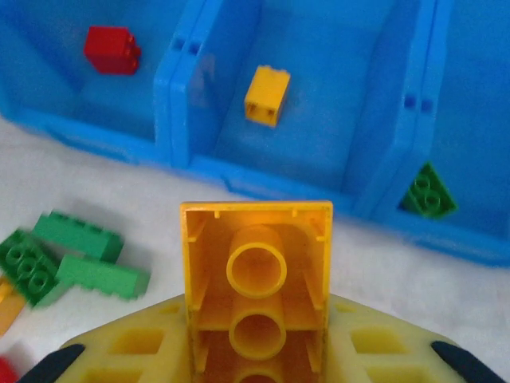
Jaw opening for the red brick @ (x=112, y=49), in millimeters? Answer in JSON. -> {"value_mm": 54}
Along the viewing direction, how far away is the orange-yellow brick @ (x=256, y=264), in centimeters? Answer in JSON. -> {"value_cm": 8.6}
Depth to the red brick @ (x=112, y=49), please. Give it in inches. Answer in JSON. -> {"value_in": 11.7}
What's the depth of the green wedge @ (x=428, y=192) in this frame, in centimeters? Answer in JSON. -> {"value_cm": 26.6}
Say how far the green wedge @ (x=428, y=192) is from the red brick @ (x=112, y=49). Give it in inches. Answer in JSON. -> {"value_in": 12.5}
